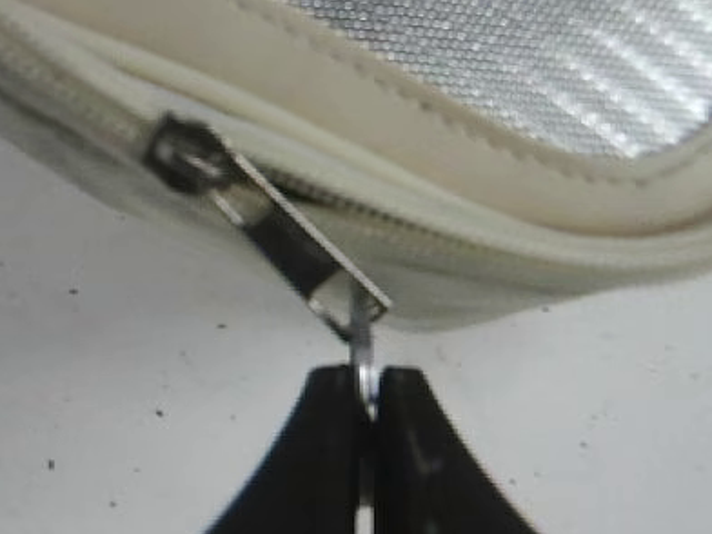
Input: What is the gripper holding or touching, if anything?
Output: The end of the metal zipper pull.
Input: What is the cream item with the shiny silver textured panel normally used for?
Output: It looks like a case or pouch, normally used for storing and carrying things.
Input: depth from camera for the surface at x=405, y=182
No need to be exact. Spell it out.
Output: eleven centimetres
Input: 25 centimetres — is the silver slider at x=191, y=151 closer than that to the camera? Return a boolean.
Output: true
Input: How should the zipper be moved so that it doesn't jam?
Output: Pull smoothly along the track.
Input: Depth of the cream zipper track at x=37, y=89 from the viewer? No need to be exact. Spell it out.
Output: ten centimetres
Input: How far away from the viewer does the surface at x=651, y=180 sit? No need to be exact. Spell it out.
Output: twelve centimetres
